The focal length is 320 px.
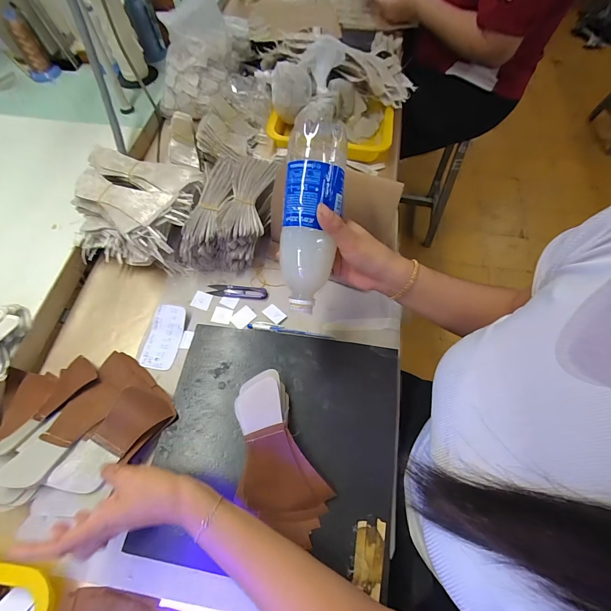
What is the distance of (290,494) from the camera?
36.3 cm

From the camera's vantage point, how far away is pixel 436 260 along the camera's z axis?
1484 mm

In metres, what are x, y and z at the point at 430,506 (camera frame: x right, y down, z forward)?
(0.091, 0.148, 0.225)

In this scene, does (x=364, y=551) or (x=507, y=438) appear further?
(x=364, y=551)

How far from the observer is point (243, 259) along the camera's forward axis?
0.53 meters

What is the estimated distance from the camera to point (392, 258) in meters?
0.38

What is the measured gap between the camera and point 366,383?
440 millimetres

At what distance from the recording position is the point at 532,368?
236mm

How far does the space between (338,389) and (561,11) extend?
1.07 metres

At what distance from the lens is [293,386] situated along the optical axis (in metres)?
0.44

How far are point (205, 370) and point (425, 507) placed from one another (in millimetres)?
323

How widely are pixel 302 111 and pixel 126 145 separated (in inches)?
13.72

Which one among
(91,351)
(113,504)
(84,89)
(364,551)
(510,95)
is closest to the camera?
(113,504)

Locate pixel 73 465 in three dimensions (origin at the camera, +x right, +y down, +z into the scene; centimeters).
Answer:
(-28.0, 19.3, 35.9)

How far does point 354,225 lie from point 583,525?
0.32 metres

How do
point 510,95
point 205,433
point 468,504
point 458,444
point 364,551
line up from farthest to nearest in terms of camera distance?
1. point 510,95
2. point 205,433
3. point 364,551
4. point 458,444
5. point 468,504

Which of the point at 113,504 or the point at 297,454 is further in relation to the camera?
the point at 297,454

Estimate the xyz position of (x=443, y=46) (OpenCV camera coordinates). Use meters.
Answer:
(0.353, -0.661, 0.906)

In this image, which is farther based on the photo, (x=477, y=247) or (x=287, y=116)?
(x=477, y=247)

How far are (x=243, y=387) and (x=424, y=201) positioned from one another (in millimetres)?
1349

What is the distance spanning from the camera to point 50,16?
0.75 m

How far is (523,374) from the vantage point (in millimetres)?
239

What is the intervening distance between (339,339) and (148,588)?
1.296ft
